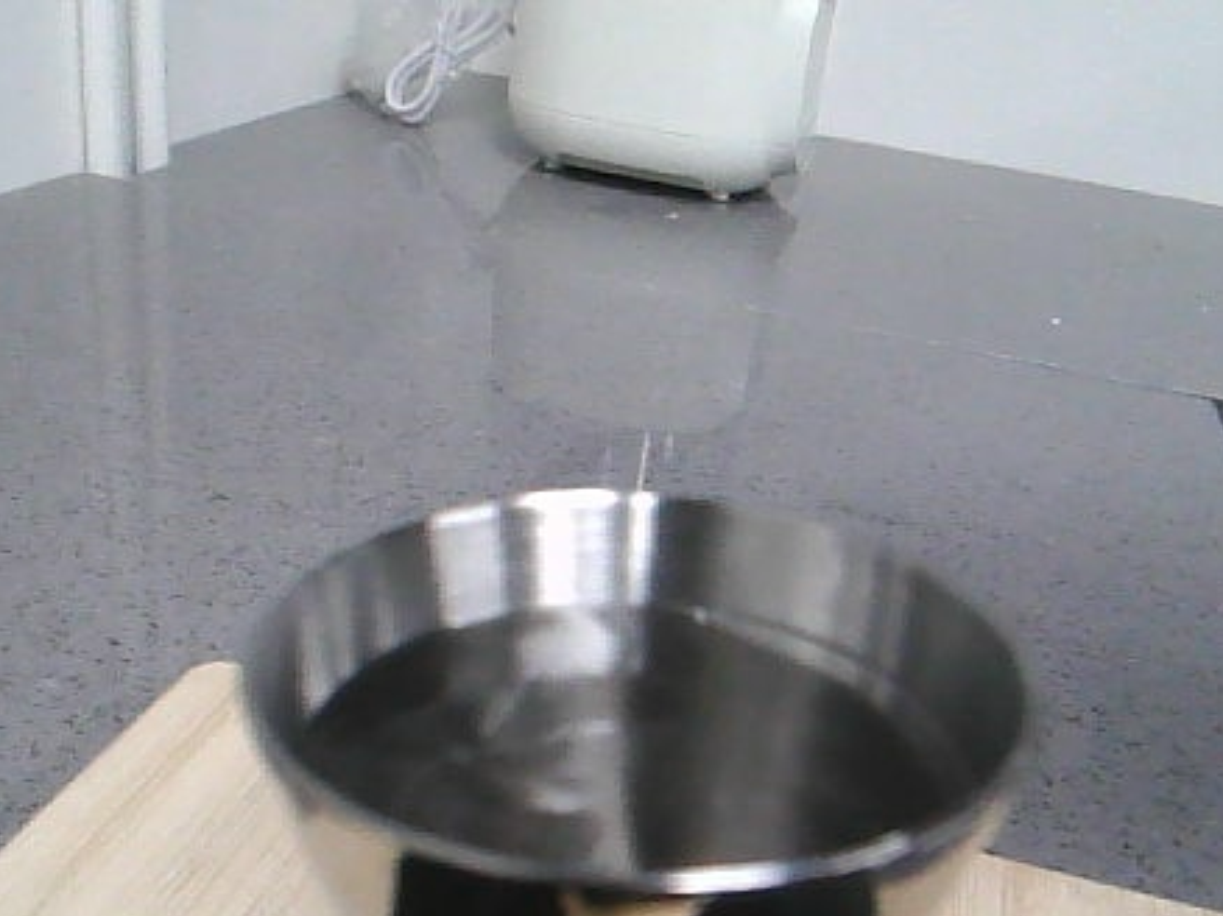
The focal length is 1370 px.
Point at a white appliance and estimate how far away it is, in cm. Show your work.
Pixel: (665, 90)
Edges: (512, 99), (816, 99)
Apparent span = 816 - 512 = 304 px
Real span ≈ 20.9 cm
Distance = focal length · real span / apparent span = 1370 · 20.9 / 304 = 94.2 cm
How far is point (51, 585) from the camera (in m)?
0.393
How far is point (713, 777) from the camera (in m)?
0.105
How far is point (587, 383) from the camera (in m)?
0.600
